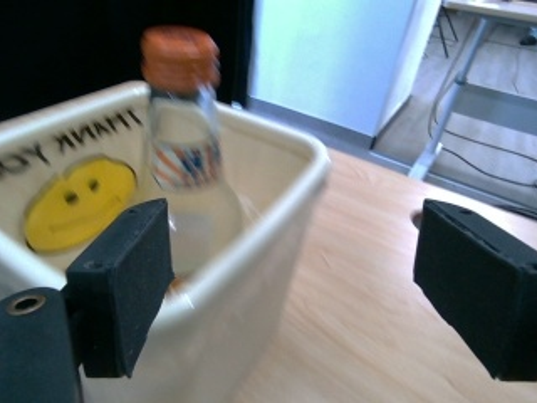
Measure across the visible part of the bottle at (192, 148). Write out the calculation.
Real size ≈ 3.0 cm
Edges: (148, 155), (219, 145)
Apparent size = sqrt((219 - 148)^2 + (155 - 145)^2) = 72 px
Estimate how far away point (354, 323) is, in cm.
29.5
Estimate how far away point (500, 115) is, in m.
1.618
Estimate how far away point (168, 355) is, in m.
0.128
